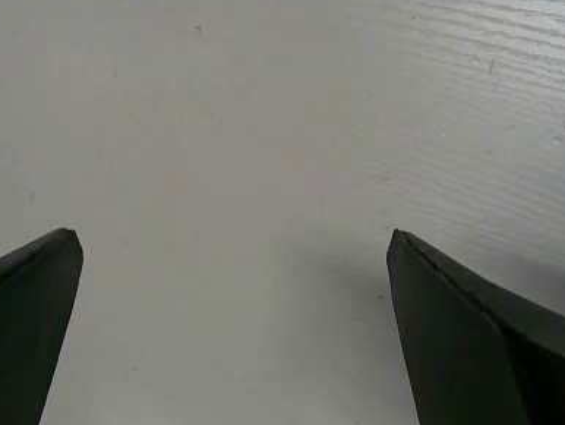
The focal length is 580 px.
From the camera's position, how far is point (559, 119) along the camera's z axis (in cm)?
20.8

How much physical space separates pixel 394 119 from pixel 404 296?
0.120 meters

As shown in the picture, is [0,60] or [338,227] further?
[0,60]

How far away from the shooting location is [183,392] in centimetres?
33.3

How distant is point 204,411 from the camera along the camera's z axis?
0.324 m

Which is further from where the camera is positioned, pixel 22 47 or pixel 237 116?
pixel 22 47

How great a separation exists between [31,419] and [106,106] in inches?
10.06

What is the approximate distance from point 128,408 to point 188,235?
12.8 cm

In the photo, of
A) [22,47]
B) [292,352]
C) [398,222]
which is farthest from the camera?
[22,47]

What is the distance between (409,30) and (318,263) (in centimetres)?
11.1

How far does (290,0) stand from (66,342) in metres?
0.274

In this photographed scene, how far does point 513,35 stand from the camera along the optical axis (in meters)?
0.213

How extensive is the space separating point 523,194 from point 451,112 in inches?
1.64

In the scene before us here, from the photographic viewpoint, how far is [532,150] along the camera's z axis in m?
0.215

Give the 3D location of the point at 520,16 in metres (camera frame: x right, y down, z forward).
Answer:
(0.088, -0.072, 0.211)

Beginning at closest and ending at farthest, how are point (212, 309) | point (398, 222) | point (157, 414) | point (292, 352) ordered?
point (398, 222) → point (292, 352) → point (212, 309) → point (157, 414)

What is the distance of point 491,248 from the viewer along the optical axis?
227 millimetres

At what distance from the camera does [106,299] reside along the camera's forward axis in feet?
1.190

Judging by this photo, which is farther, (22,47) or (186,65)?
(22,47)

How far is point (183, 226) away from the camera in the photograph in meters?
0.317

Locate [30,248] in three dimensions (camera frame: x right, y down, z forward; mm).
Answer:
(-55, 8, 123)

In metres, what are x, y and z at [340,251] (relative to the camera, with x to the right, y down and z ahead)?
(0.026, 0.017, 0.264)

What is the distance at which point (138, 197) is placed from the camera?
1.101 feet
